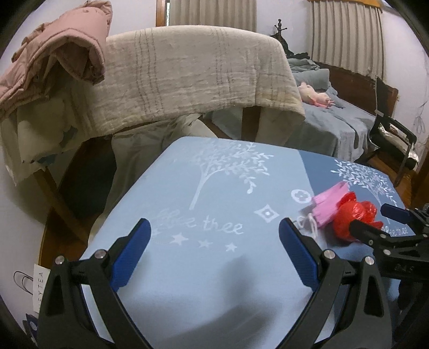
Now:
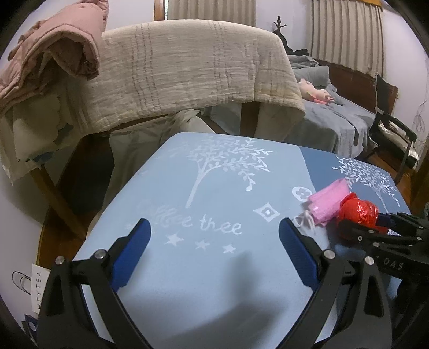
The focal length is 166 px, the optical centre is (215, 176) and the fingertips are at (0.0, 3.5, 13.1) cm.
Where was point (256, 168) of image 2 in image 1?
[257, 172]
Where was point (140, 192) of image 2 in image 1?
[145, 196]
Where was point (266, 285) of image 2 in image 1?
[265, 285]
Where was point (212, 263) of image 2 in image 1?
[215, 261]
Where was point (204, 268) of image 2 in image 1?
[207, 266]
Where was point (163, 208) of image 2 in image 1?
[168, 210]
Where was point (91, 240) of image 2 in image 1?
[95, 242]
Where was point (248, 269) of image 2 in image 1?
[248, 268]
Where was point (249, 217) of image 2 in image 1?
[249, 217]
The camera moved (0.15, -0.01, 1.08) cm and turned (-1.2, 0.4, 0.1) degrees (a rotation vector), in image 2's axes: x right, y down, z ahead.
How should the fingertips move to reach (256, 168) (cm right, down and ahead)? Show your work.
In image 1: (257, 172)
Lens distortion: small
Without the rotation = (257, 172) rotated by (1.2, -0.4, -0.1) degrees = (256, 168)
Parallax in x = 256 - 256 = 0 px, too small to triangulate
Estimated depth ~ 25.8 cm
Right of the camera ~ 6.6 cm
Down from the camera ~ -1.3 cm
Offset = (right, down, depth) - fingertips = (6.6, -1.3, 25.8) - (0.0, 3.5, 13.1) = (6.6, -4.8, 12.7) cm
Is that point where the fingertips would close? no
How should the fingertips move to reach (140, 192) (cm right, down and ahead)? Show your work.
In image 1: (145, 196)
Lens distortion: small
Without the rotation = (145, 196) rotated by (1.2, -0.4, -0.1) degrees = (144, 193)
Parallax in x = 144 - 140 = 4 px, too small to triangulate
Estimated depth ~ 21.4 cm
Right of the camera ~ -10.5 cm
Down from the camera ~ 2.3 cm
Offset = (right, down, depth) - fingertips = (-10.5, 2.3, 21.4) - (0.0, 3.5, 13.1) = (-10.5, -1.2, 8.3) cm
Is that point where the fingertips would close? no
